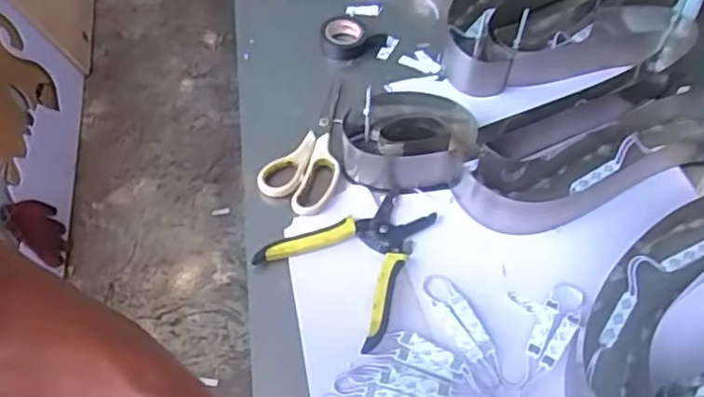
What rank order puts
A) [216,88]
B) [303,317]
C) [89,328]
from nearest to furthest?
[89,328], [303,317], [216,88]

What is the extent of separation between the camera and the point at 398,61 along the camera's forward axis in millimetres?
784

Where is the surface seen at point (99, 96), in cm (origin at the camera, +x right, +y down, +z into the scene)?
(-73.0, -29.5, 189.2)

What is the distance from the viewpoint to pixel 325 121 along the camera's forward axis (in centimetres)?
71.2

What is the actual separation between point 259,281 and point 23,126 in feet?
4.01

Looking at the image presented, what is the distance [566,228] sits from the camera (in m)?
0.63

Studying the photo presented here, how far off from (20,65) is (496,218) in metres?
1.46

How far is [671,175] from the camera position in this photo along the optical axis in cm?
68.1

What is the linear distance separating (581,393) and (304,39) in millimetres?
501

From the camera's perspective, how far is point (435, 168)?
0.64 m

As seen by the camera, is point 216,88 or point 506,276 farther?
point 216,88

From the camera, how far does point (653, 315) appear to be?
22.47 inches

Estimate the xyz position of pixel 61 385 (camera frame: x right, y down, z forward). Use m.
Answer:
(-0.136, 0.087, 0.306)

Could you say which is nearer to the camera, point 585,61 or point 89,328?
point 89,328

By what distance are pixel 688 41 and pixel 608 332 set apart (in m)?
0.40

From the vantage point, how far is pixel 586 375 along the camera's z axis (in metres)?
0.53

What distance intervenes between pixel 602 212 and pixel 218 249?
106.6cm

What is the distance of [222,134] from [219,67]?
0.23m

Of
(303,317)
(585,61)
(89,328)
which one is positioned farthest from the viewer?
(585,61)

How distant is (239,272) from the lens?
150.3 cm

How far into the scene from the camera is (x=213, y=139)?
1799 millimetres

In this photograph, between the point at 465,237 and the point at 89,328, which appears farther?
the point at 465,237

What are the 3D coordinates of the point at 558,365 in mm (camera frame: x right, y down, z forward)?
(170, 137, 539)
